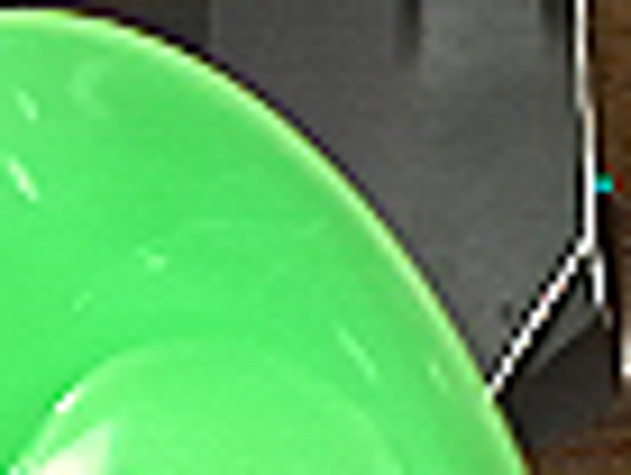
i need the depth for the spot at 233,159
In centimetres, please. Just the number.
15.8
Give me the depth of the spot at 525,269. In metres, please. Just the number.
0.453
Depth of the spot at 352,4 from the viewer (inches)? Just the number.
20.7
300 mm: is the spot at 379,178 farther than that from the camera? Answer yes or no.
Yes
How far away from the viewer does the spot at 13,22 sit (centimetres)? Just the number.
16.8
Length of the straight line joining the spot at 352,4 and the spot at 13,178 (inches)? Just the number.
14.6
